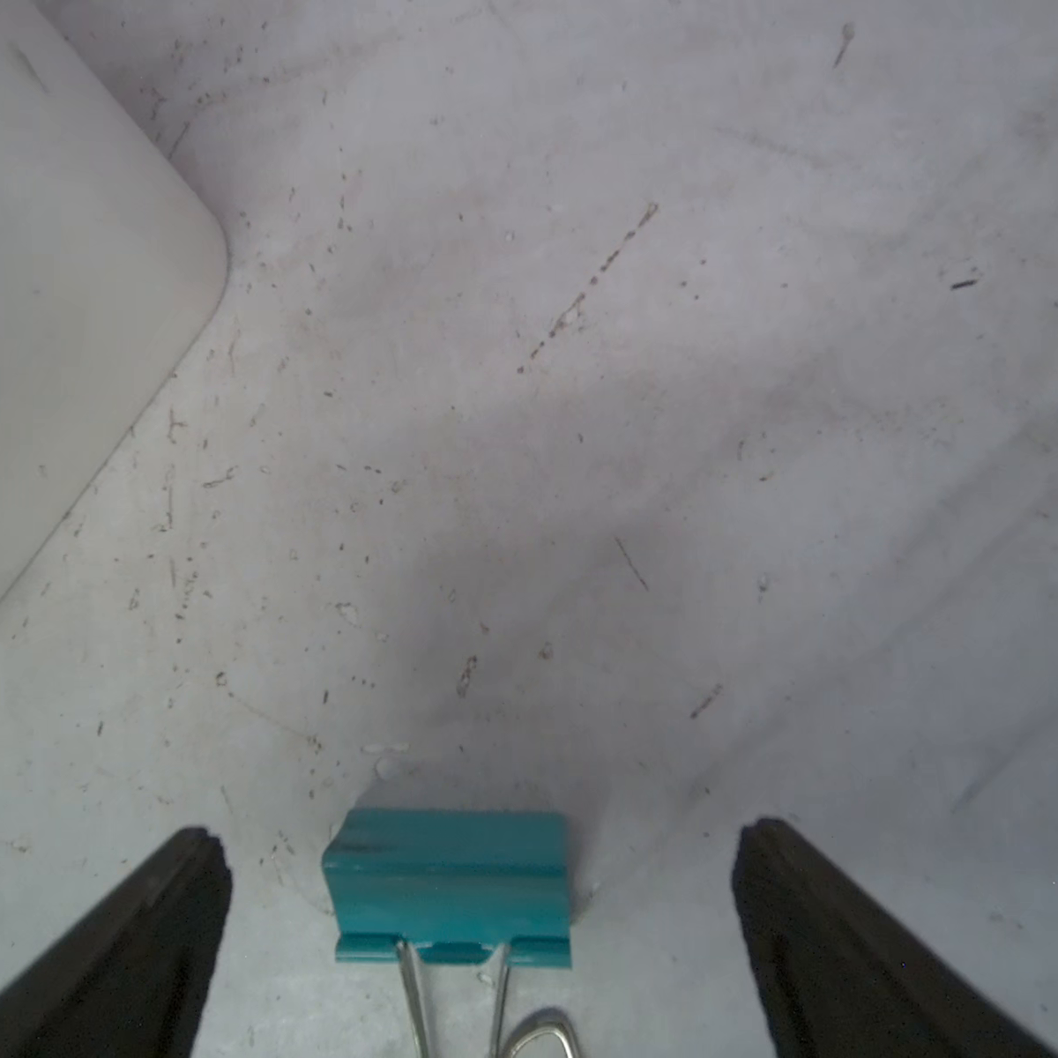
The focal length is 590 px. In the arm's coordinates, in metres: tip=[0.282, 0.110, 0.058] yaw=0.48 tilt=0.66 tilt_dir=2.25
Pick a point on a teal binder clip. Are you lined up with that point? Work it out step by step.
Teal binder clip: pixel (448, 870)
Where the gripper would land, going straight down: (507, 787)
Offset right in the picture ≈ -0.010 m
Offset up in the picture ≈ -0.012 m
Picture right, in the arm's axes = (cos(yaw), sin(yaw)) = (cos(0.48), sin(0.48)) = (0.887, 0.462)
Picture up, in the arm's axes = (-sin(yaw), cos(yaw)) = (-0.462, 0.887)
Move = offset right · picture right + offset up · picture up = -0.010 · (0.887, 0.462) + (-0.012) · (-0.462, 0.887) = (-0.003, -0.015) m
Target = tip + move = (0.282, 0.110) + (-0.003, -0.015) = (0.279, 0.095) m
Distance to move = √((-0.003)² + (-0.015)²) = 0.015 m
Lined up (within 0.02 m)? 0.015 < 0.02, so yes
